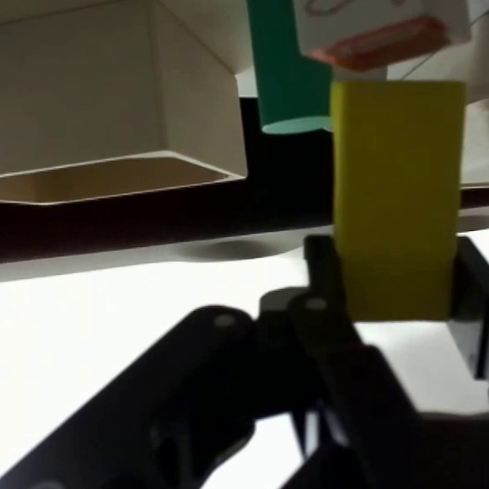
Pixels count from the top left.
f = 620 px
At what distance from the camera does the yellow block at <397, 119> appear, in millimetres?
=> 141 millimetres
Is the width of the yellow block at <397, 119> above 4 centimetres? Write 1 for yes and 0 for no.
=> 0
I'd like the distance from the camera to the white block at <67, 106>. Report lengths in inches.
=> 9.6 inches
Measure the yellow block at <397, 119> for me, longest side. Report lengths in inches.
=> 2.3 inches
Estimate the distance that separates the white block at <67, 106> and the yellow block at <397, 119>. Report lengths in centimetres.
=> 15.1 centimetres
